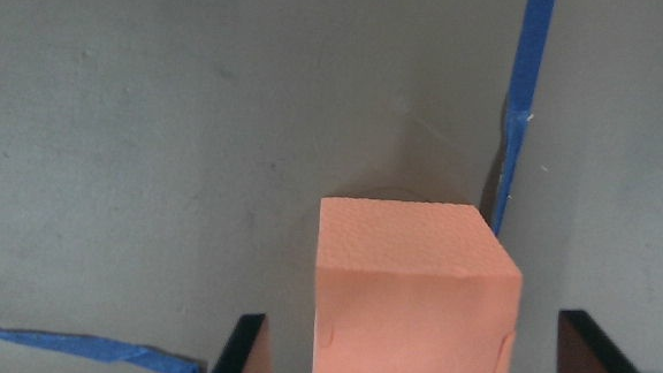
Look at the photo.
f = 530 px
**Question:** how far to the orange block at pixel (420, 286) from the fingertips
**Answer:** 2.0 cm

